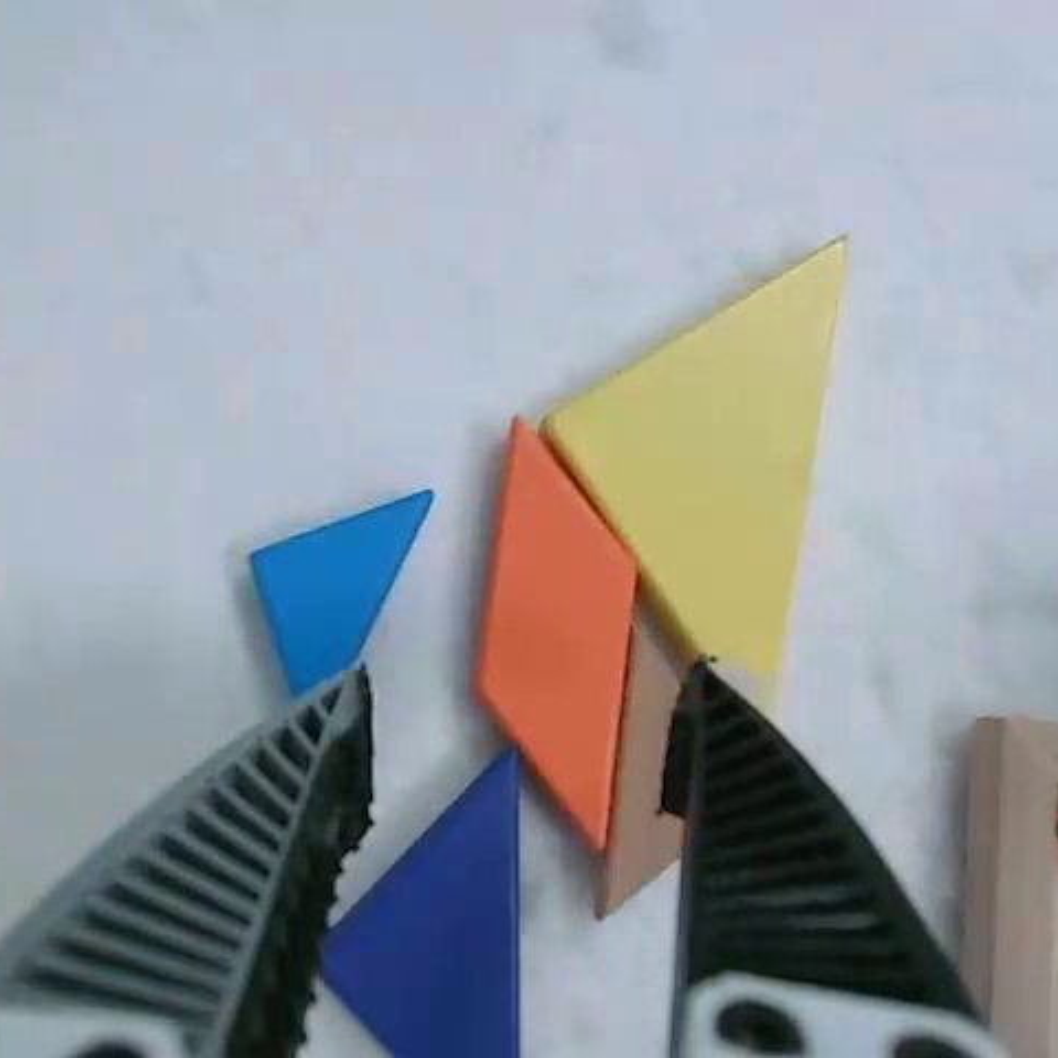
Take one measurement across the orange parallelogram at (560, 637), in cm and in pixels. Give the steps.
Physical size ≈ 2.5 cm
Edges: (482, 628), (628, 645)
Size in pixels = √((628 - 482)² + (645 - 628)²) = 147 px
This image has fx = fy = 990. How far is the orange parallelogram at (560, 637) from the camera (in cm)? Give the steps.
Depth = focal length · physical size / size in pixels = 990 · 2.5 / 147 = 16.8 cm
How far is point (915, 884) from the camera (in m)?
0.169
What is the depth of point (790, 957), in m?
0.083
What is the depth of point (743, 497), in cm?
17.2
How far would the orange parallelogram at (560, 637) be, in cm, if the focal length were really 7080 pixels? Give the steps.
Depth = focal length · physical size / size in pixels = 7080 · 2.5 / 147 = 120.4 cm
